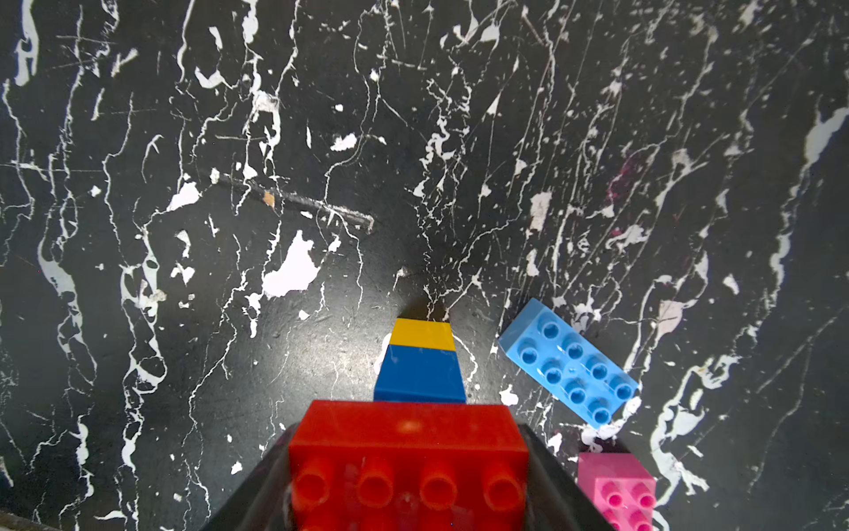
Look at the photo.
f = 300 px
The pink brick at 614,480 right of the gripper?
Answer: yes
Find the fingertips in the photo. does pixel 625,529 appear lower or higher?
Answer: In the photo, pixel 625,529 appears lower than the fingertips.
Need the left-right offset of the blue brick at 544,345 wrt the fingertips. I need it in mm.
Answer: Roughly 67 mm to the right.
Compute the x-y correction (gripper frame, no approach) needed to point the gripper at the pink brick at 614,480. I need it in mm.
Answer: The gripper should go 110 mm to the right and 82 mm down.
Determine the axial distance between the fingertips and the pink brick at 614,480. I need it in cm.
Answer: Something like 3.5 cm.
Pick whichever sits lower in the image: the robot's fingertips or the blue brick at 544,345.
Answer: In the image, the robot's fingertips appear lower than the blue brick at 544,345.
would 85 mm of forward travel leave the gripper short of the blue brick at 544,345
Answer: no
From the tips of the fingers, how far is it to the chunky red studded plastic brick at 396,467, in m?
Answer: 0.017 m.
